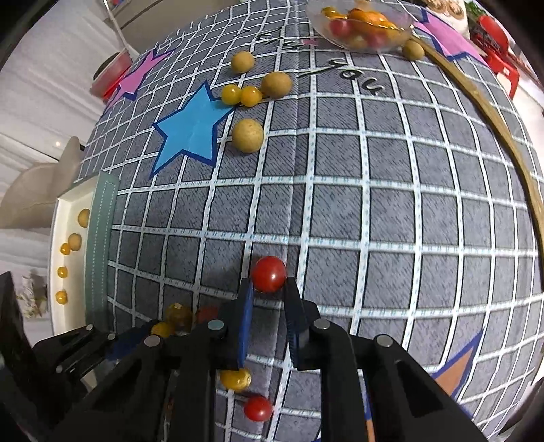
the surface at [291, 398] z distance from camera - 0.116 m
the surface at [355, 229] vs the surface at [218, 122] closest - The surface at [355, 229]
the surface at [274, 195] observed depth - 0.148 m
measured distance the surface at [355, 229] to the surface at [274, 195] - 0.061 m
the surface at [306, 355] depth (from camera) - 0.066 m
